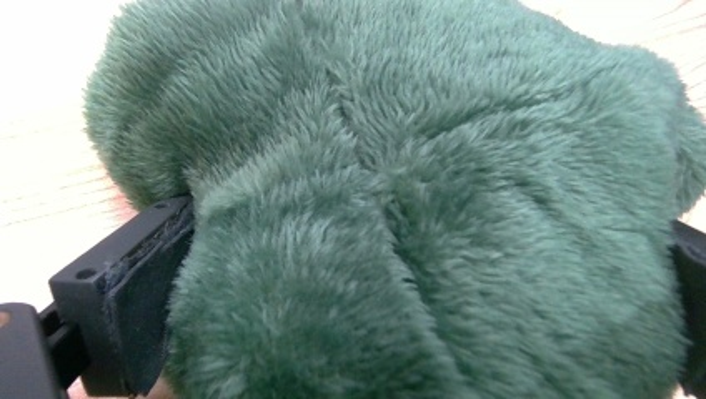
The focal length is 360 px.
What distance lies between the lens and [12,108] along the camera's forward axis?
106mm

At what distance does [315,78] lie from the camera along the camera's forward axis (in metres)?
0.066

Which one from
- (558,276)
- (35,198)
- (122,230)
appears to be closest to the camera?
(558,276)

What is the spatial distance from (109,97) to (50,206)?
0.135ft

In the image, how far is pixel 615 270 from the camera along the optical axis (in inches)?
2.06

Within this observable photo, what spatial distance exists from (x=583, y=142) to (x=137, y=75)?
0.279 feet

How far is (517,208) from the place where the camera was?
0.052 metres

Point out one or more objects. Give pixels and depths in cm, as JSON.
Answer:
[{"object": "plush toy", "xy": [417, 200], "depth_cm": 5.4}]

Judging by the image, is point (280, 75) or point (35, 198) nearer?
point (280, 75)

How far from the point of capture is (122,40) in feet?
0.246

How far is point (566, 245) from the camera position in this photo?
51mm

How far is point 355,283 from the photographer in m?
0.051

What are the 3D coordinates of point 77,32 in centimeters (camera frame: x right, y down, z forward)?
(-9.4, -5.7, 12.1)

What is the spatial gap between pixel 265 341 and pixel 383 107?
0.135ft

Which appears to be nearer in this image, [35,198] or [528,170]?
[528,170]

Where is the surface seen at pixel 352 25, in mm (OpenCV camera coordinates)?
(0, -33, 68)

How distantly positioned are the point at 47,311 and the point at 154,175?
32 mm

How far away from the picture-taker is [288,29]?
0.227 feet
